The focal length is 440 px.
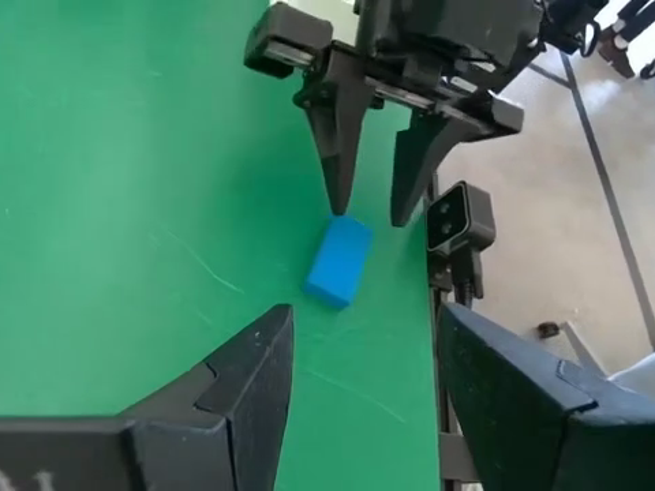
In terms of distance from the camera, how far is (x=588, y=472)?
0.053 meters

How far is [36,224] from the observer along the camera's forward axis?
22.9 centimetres

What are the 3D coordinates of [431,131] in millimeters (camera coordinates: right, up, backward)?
(66, 72, -279)

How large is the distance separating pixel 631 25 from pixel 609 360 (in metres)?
2.628

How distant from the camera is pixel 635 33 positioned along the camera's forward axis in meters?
2.991

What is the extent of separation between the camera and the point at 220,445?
54 mm

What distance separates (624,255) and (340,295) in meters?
2.038

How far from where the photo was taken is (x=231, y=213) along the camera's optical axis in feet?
0.922

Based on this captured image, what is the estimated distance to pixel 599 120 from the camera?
240.0 cm

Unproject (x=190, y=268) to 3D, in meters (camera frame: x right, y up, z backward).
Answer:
(-0.079, -0.013, -0.253)

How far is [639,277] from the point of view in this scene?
183.5 cm

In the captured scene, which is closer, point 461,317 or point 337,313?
point 461,317

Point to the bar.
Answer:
(339, 259)

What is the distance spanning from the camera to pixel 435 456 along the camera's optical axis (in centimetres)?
25.6

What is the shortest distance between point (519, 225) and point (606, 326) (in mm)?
478

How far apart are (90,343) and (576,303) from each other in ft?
5.679

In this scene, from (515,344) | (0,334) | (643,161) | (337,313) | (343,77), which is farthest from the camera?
(643,161)

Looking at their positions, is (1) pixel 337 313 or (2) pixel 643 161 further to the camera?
(2) pixel 643 161
